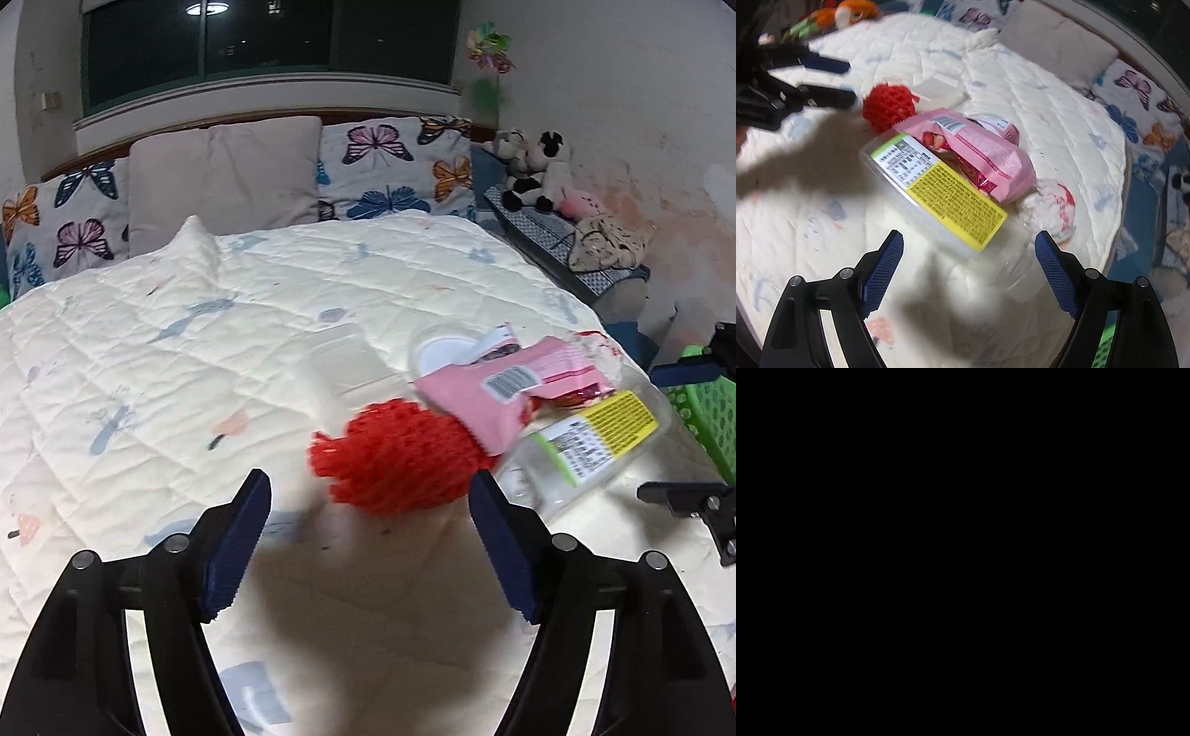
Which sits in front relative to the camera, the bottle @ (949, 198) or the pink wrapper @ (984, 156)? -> bottle
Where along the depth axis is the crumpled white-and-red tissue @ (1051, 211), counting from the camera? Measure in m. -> 0.149
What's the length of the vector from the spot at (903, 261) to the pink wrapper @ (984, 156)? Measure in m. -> 0.106
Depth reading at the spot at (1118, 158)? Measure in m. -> 0.273
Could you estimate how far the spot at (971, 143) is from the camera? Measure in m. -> 0.152
